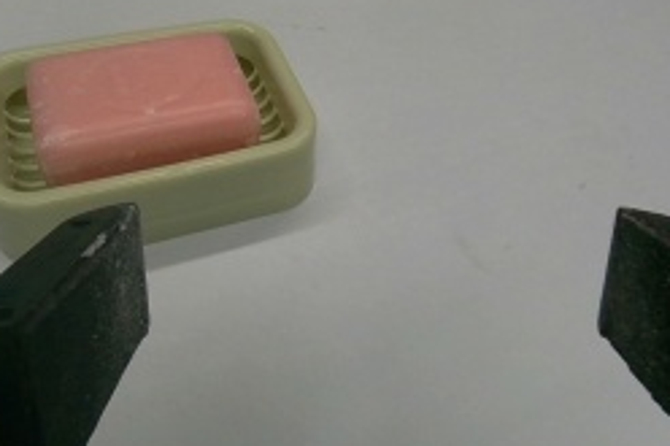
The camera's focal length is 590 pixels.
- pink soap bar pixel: x=141, y=104
